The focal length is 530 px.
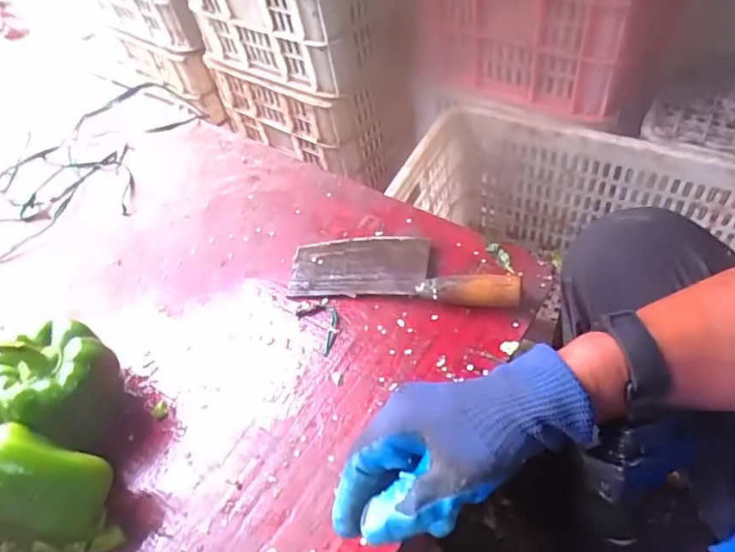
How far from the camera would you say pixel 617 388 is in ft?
1.004

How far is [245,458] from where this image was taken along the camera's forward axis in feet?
1.542

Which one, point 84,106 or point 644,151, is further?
point 84,106

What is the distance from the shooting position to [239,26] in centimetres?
85.5

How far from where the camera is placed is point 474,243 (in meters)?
0.569

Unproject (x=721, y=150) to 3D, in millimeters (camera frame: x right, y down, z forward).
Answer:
(490, -174, 694)

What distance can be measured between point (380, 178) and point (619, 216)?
0.696m

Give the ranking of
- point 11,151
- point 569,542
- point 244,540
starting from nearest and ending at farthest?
point 244,540
point 569,542
point 11,151

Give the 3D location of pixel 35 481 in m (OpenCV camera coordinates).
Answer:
(-0.239, 0.149, 0.398)

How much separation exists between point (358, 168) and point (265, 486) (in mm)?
670

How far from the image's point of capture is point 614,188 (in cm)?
79.0

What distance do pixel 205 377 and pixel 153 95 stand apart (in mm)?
505

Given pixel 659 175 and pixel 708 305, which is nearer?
pixel 708 305

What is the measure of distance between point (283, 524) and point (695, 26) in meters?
0.995

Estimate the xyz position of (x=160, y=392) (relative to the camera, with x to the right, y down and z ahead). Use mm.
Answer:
(-197, 112, 520)

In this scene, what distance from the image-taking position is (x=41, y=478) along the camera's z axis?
40.2 centimetres

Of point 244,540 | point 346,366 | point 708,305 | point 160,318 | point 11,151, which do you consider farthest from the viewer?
point 11,151

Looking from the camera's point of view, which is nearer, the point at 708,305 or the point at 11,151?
the point at 708,305

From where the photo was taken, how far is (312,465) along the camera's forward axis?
0.455 m

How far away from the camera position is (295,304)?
557mm

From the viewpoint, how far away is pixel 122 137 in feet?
2.478

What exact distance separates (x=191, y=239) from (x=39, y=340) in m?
0.203

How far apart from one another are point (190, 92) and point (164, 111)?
0.327 meters
